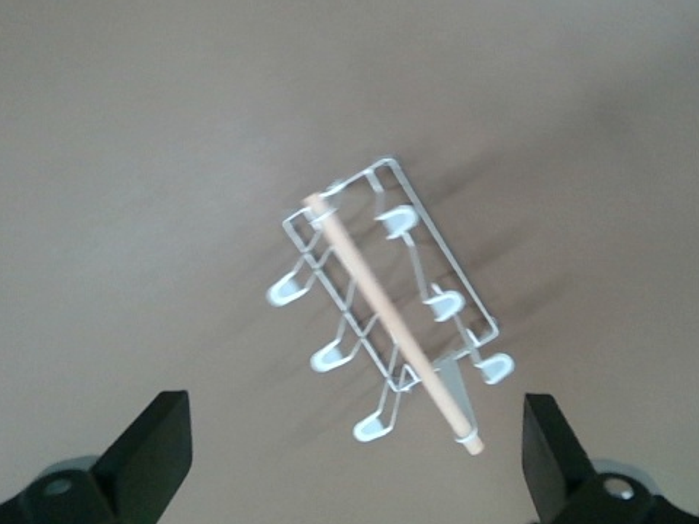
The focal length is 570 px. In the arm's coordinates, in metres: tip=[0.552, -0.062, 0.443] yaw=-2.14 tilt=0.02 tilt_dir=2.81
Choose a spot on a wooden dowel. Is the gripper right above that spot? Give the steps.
Wooden dowel: at (334, 230)
Where the gripper would land: (380, 226)
Offset right in the image ≈ -0.031 m
Offset up in the image ≈ 0.021 m
Image right, in the arm's axes = (cos(yaw), sin(yaw)) = (cos(-2.14), sin(-2.14)) = (-0.539, -0.842)
Image up, in the arm's axes = (-sin(yaw), cos(yaw)) = (0.842, -0.539)
Move = offset right * image right + offset up * image up = -0.031 * (-0.539, -0.842) + 0.021 * (0.842, -0.539) = (0.034, 0.015) m
Target = tip + move = (0.552, -0.062) + (0.034, 0.015) = (0.586, -0.047) m
Length of the move = sqrt(0.034^2 + 0.015^2) = 0.037 m
Lined up (within 0.02 m)? 0.037 >= 0.02, so no
